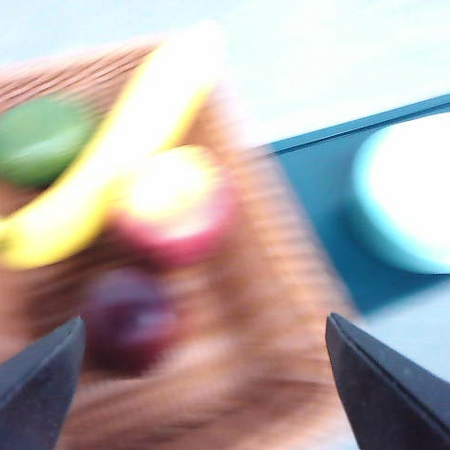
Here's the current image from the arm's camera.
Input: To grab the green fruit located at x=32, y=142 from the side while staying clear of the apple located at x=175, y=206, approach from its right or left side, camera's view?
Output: left
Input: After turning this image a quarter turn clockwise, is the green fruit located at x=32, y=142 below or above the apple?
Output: above
